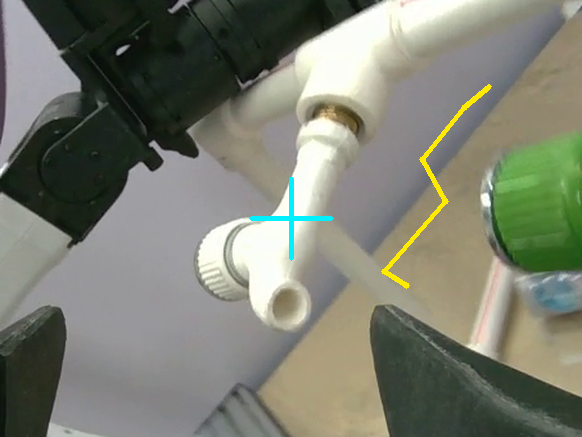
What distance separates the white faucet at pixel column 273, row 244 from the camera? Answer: 0.225 meters
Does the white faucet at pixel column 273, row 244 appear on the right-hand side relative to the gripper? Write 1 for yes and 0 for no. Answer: 1
